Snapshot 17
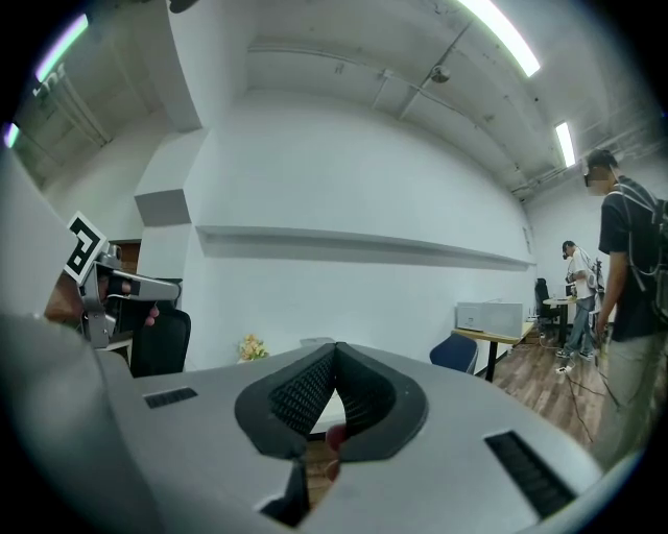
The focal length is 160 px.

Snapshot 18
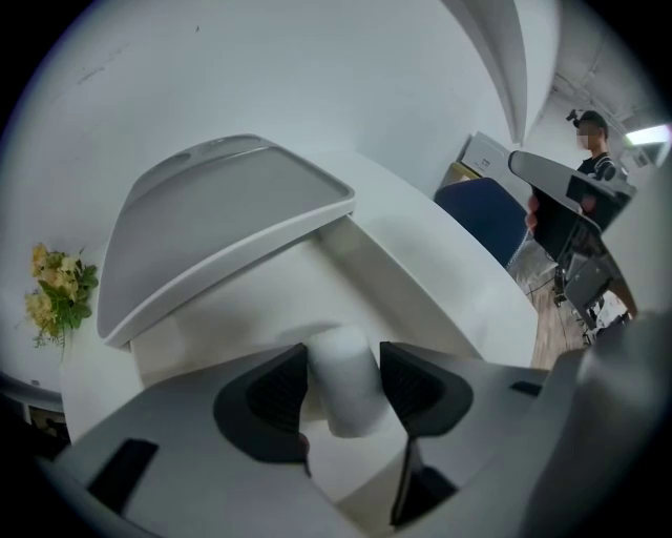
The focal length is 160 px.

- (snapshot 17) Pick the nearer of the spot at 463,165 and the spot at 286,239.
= spot at 286,239
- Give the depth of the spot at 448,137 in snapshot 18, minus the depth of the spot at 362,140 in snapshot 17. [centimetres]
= -56.3
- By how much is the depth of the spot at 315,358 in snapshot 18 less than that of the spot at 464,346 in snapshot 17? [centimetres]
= 62.0
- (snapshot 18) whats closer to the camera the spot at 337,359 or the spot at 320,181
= spot at 337,359
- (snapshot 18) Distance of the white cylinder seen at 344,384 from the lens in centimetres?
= 7.8
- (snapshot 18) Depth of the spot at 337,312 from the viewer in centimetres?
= 13.0
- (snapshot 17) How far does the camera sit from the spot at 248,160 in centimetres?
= 85.6
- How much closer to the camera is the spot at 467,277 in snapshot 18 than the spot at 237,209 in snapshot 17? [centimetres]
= 60.2
